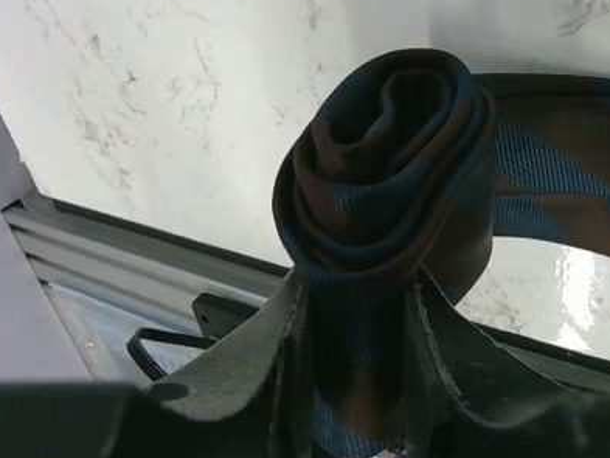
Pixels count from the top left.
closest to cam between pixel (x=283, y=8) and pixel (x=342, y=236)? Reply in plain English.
Pixel (x=342, y=236) is nearer the lens.

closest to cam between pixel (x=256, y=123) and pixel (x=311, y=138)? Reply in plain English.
Pixel (x=311, y=138) is nearer the lens.

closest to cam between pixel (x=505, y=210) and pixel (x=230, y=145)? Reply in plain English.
Pixel (x=505, y=210) is nearer the lens.

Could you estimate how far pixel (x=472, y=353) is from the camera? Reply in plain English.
Looks like 88 mm.

